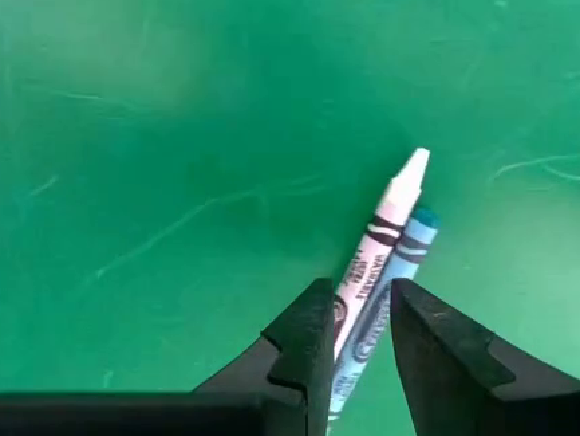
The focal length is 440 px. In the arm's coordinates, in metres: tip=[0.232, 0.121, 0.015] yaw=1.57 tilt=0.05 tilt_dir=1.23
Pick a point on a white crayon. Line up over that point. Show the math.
White crayon: at (383, 238)
Where the gripper would land: (368, 279)
Error right in the image ~ 0.004 m
Error up in the image ~ 0.012 m
Image right, in the arm's axes = (cos(yaw), sin(yaw)) = (cos(1.57), sin(1.57)) = (0.001, 1.000)
Image up, in the arm's axes = (-sin(yaw), cos(yaw)) = (-1.000, 0.001)
Move = error right * image right + error up * image up = 0.004 * (0.001, 1.000) + 0.012 * (-1.000, 0.001) = (-0.012, 0.004) m
Goal = tip + move = (0.232, 0.121) + (-0.012, 0.004) = (0.220, 0.125) m
Distance to move = sqrt((-0.012)**2 + 0.004**2) = 0.013 m
Lined up to begin with (within 0.02 m)? 0.013 < 0.02, so yes
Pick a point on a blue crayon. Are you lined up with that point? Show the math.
Blue crayon: at (399, 259)
Where the gripper would land: (368, 279)
Error right in the image ~ 0.009 m
Error up in the image ~ 0.005 m
Image right, in the arm's axes = (cos(yaw), sin(yaw)) = (cos(1.57), sin(1.57)) = (0.001, 1.000)
Image up, in the arm's axes = (-sin(yaw), cos(yaw)) = (-1.000, 0.001)
Move = error right * image right + error up * image up = 0.009 * (0.001, 1.000) + 0.005 * (-1.000, 0.001) = (-0.005, 0.009) m
Goal = tip + move = (0.232, 0.121) + (-0.005, 0.009) = (0.227, 0.130) m
Distance to move = sqrt((-0.005)**2 + 0.009**2) = 0.010 m
Lined up (within 0.02 m)? 0.010 < 0.02, so yes
